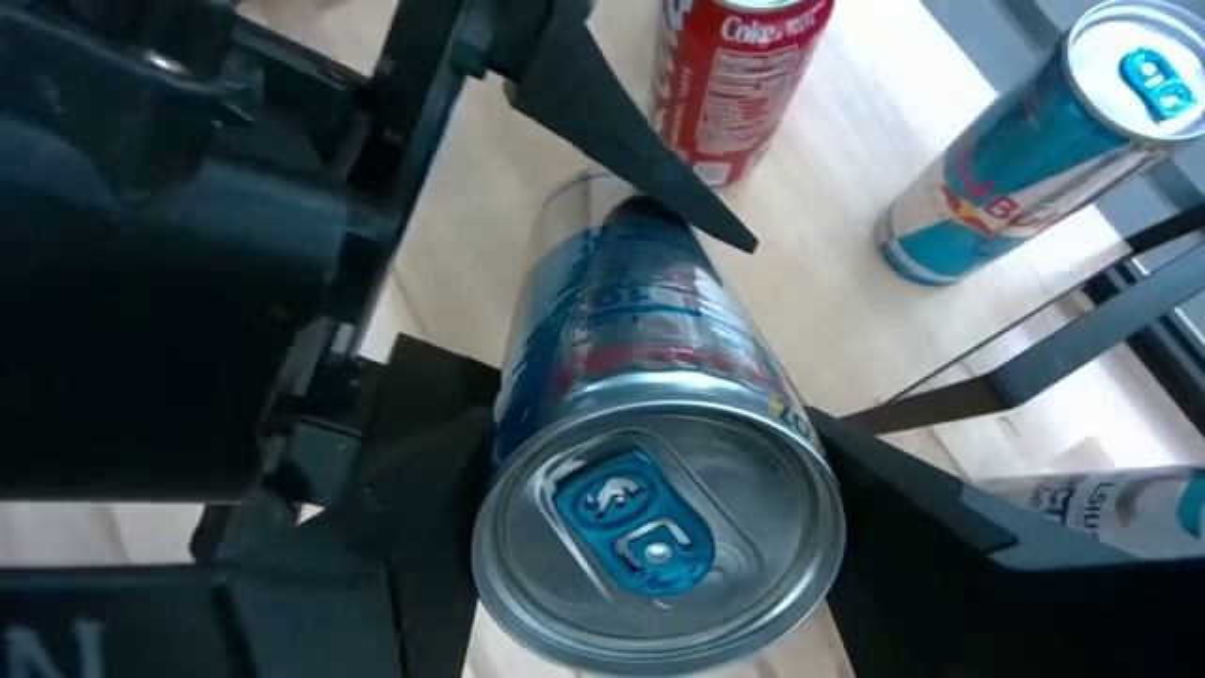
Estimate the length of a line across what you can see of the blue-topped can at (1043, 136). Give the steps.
Physical size ≈ 4.8 cm
Opposite edges: (1015, 89), (1083, 204)
Size in the image = sqrt((1083 - 1015)^2 + (204 - 89)^2) = 134 px
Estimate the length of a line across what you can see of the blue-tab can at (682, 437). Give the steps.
Physical size ≈ 4.6 cm
Opposite edges: (498, 406), (825, 462)
Size in the image = sqrt((825 - 498)^2 + (462 - 406)^2) = 332 px
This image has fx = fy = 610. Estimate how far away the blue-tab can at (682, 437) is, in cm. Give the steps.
Distance = focal length * physical size / size in the image = 610 * 4.6 / 332 = 8.5 cm
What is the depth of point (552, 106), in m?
0.12
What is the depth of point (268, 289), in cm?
8.2
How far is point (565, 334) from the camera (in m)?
0.10
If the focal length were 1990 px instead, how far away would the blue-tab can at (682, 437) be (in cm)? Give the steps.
Distance = focal length * physical size / size in the image = 1990 * 4.6 / 332 = 27.6 cm
